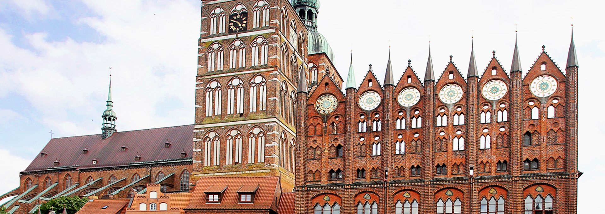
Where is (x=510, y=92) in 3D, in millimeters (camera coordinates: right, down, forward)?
(13396, -911, 48281)

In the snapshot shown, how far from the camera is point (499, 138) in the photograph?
48.1 meters

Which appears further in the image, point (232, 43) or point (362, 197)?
point (232, 43)

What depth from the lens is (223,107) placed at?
2625 inches

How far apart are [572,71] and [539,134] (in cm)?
446

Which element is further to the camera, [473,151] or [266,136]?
[266,136]

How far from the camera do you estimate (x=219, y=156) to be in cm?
6588

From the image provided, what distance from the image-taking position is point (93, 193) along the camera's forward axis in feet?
256

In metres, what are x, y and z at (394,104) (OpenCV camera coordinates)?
(6.31, -0.15, 51.59)

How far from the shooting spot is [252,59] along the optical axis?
66.8 meters

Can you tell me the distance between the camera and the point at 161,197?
196 ft

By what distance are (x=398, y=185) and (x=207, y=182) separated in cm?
1700

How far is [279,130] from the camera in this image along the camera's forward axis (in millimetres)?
65688

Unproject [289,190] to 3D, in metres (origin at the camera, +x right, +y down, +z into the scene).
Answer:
(-1.17, 7.44, 67.19)

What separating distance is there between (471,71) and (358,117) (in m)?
8.40

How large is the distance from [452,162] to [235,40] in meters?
26.1

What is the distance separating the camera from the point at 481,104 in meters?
49.1

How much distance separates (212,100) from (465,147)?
86.7 ft

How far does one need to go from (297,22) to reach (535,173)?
108ft

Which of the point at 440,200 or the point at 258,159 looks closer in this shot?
the point at 440,200

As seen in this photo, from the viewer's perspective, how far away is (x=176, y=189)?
76.7 metres
